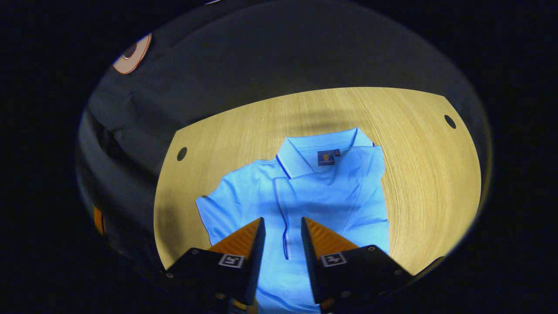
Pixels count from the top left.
**From where the camera sits, does the surface at (253,90) lie nearer than the surface at (341,148)? Return a boolean.**
false

**is the surface at (191,130) further away than 20 cm from cam
Return a boolean.**
true

**Is it the case that the surface at (328,155) lies farther from the camera than the surface at (257,106)? Return a boolean.**
false

